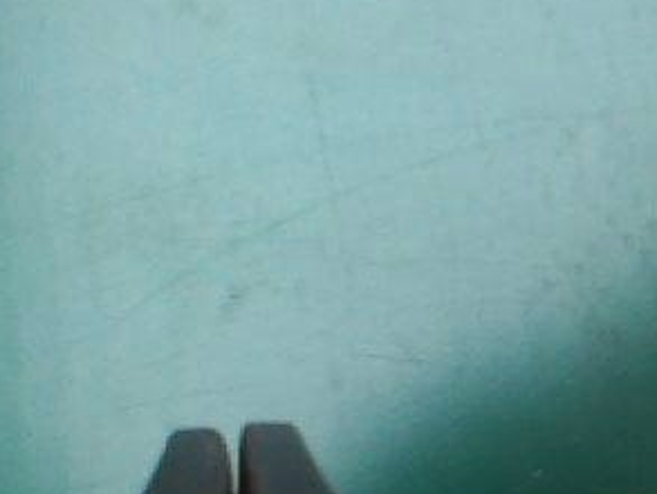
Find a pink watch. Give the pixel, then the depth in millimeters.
I'd need a view that shows the pink watch, and this one doesn't.

depth from camera for the point at (34, 61)
285 mm or so.

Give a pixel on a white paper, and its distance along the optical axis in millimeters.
I can't spot any white paper.

Range to the point at (512, 403)?
302 mm from the camera.

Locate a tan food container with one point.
No tan food container in view, so I can't say.

